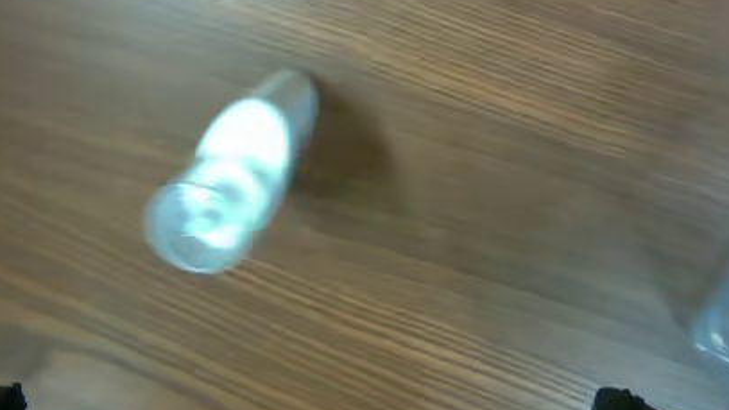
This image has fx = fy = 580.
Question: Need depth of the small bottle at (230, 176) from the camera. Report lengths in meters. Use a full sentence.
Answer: The distance between the lens and the small bottle at (230, 176) is 0.193 meters.

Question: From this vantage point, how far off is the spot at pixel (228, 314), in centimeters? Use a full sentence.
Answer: From where the picture was taken, the spot at pixel (228, 314) is about 34.5 centimeters away.

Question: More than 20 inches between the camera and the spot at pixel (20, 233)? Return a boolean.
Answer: False

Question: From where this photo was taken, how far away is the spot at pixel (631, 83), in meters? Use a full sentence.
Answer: The distance from the camera to the spot at pixel (631, 83) is 0.284 meters.

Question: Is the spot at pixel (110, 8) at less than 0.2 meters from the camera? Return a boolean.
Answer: False

